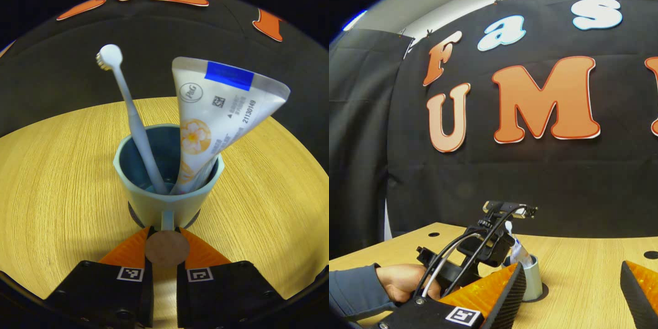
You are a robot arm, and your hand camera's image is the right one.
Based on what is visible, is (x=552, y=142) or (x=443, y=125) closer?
(x=552, y=142)

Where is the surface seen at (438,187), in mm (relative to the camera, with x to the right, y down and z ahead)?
(-274, 119, 934)

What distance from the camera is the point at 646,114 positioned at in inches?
16.56

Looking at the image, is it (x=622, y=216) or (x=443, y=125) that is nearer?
(x=622, y=216)

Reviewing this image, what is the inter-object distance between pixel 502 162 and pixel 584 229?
391 mm

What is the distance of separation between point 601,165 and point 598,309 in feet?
1.47

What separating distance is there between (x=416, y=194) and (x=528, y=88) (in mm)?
794

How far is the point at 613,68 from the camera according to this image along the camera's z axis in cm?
45.9

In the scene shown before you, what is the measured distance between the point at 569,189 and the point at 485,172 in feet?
1.06

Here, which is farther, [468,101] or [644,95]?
[468,101]

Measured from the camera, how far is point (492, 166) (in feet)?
2.42

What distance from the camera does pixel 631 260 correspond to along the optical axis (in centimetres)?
34.7

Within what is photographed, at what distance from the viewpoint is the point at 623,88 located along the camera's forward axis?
451 mm

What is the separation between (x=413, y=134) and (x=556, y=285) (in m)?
0.98

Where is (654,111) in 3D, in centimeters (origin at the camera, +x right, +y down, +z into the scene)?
(43.3, -19.2, 40.5)

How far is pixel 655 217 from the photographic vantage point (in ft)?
1.42

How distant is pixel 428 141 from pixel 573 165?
27.31 inches

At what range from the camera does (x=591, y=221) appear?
0.56 metres

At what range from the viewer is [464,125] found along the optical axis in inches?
31.30

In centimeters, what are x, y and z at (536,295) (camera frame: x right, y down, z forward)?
(5.8, 29.3, 31.0)

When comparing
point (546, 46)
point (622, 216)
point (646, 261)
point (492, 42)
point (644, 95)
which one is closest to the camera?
point (646, 261)

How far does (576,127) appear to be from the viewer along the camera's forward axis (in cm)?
54.2

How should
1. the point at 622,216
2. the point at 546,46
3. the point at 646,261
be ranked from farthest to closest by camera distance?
the point at 546,46, the point at 622,216, the point at 646,261
